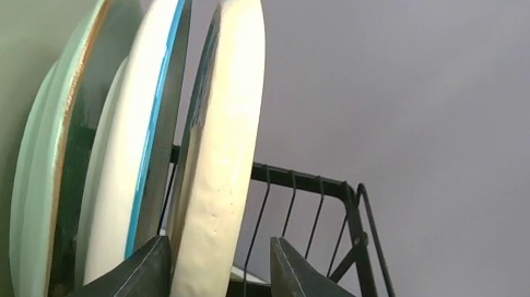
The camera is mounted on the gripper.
<question>Suppose the white blue-rimmed plate at [130, 192] gets nudged to the left in the picture; would it end up more centred?</question>
<answer>No</answer>
<question>A vertical line starts at the photo's centre and slides sideways. To reach a side edge without ever crossing the white blue-rimmed plate at [130, 192], which way should it slide, right or left?</question>
<answer>Right</answer>
